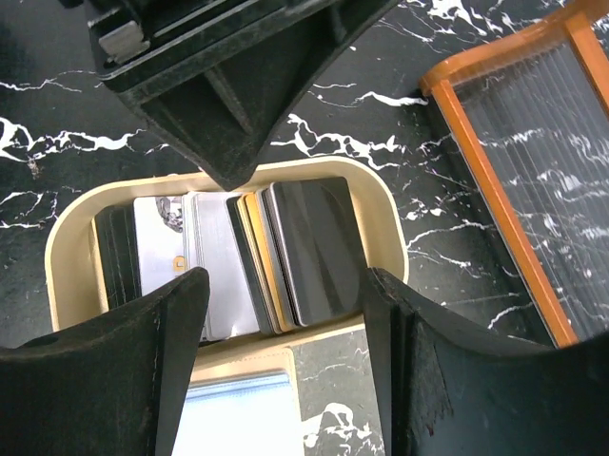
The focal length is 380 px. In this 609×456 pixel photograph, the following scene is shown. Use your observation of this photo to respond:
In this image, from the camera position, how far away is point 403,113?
0.293 metres

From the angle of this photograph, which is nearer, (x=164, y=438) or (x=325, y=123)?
(x=164, y=438)

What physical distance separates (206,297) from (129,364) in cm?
6.7

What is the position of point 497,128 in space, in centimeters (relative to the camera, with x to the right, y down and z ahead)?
(16.2, -8.7, 31.4)

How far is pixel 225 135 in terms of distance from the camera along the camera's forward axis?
13.7 centimetres

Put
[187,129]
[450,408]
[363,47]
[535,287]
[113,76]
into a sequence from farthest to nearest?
[363,47] → [535,287] → [187,129] → [113,76] → [450,408]

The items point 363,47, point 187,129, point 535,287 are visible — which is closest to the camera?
point 187,129

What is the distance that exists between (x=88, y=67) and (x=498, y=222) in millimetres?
300

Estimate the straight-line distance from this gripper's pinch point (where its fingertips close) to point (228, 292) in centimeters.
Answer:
7.9

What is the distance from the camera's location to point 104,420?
0.067 m

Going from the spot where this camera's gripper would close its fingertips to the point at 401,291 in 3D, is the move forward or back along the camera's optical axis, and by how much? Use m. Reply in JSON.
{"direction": "back", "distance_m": 0.039}

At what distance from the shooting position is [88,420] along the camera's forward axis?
62 millimetres

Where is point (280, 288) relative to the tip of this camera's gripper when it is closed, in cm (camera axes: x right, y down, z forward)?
(-0.7, 1.7, 7.2)

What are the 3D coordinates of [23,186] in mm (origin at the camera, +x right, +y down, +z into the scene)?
(-164, -26, 216)

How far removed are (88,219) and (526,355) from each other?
214 mm

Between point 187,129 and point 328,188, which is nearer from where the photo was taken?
point 187,129

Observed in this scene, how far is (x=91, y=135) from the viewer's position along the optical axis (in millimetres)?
230

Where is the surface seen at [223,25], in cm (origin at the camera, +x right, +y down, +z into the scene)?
(-1.9, -4.9, 8.8)

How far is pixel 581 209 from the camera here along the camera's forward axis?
0.324m

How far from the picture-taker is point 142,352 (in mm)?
83

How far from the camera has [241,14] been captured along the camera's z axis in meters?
0.088

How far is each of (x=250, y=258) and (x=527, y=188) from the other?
0.243 m

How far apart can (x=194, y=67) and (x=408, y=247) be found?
0.709 feet

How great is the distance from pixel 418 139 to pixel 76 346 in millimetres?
276

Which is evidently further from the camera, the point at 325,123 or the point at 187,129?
the point at 325,123

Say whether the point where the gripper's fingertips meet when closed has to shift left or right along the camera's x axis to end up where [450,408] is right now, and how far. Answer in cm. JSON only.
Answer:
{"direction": "right", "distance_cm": 3.4}

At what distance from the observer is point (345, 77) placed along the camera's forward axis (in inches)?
11.19
